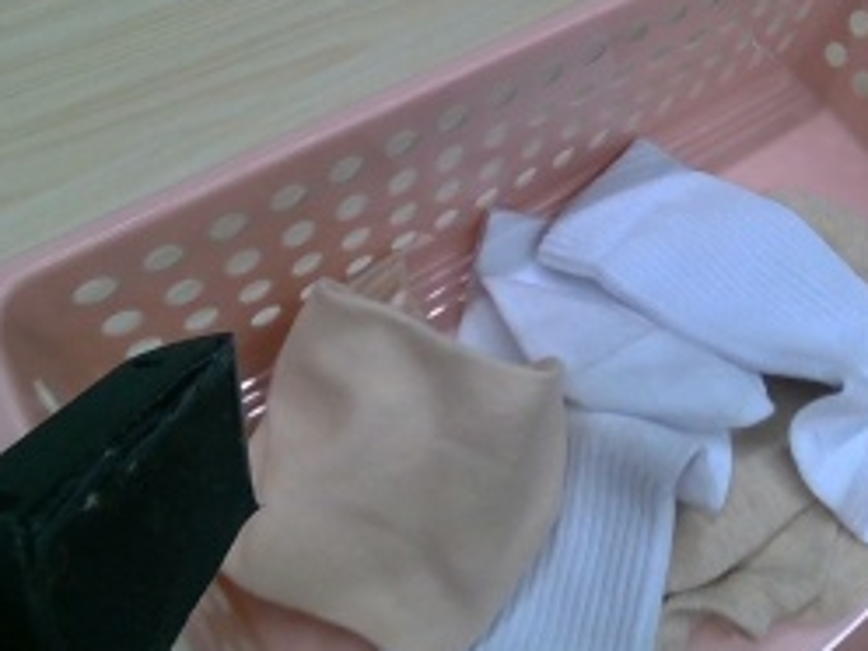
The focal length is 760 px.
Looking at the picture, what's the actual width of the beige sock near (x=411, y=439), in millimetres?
About 78 mm.
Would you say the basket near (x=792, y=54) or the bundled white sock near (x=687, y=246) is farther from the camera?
The basket.
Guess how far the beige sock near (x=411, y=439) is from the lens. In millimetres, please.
About 179 mm.
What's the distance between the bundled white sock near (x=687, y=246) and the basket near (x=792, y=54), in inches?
About 4.4 in.
